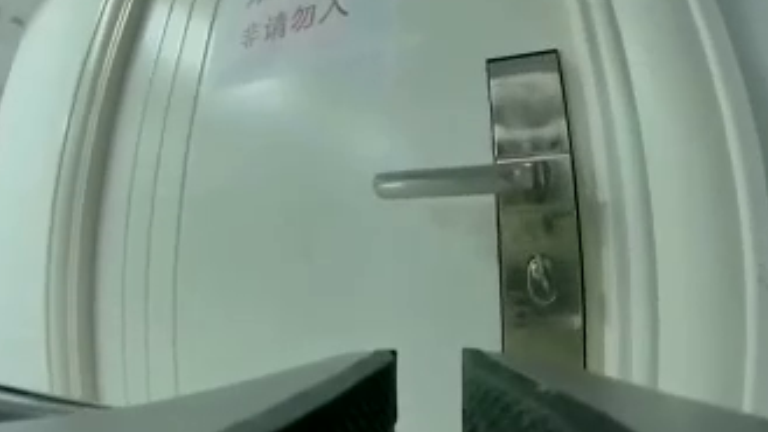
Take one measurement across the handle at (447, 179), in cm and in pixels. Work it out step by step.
True span: about 13.0 cm
Edges: (374, 181), (547, 178)
Apparent span = sqrt((547 - 374)^2 + (181 - 178)^2) = 173 px
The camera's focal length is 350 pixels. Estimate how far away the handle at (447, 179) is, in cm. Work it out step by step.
Distance from the camera = focal length * true span / apparent span = 350 * 13.0 / 173 = 26.3 cm
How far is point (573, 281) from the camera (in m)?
0.266
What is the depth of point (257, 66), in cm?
44.0
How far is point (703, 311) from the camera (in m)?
0.200
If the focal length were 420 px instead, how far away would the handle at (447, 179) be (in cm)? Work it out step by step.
Distance from the camera = focal length * true span / apparent span = 420 * 13.0 / 173 = 31.6 cm
